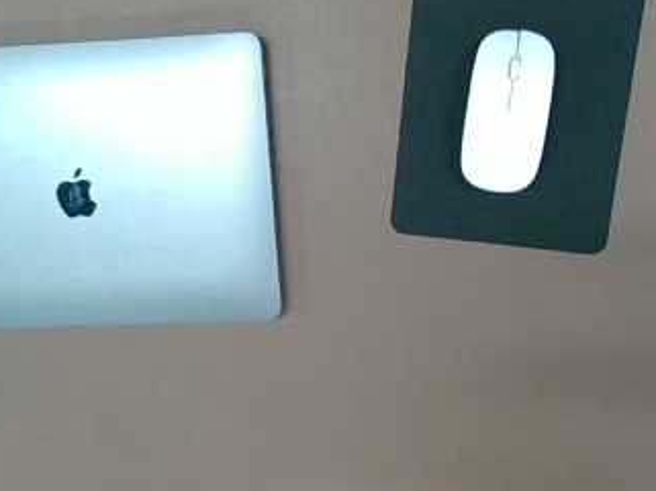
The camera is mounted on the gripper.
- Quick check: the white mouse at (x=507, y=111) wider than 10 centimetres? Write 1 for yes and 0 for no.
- 0
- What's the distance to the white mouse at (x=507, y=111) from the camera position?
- approximately 55.8 centimetres
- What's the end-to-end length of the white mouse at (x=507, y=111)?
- approximately 11.2 centimetres
